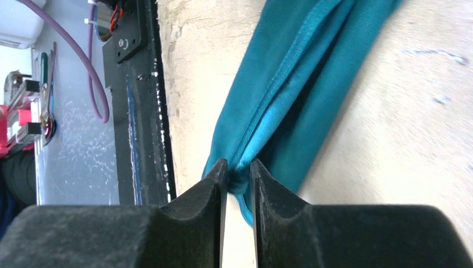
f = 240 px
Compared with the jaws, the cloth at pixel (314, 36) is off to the right.
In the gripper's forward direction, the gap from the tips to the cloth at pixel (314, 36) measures 5 cm.
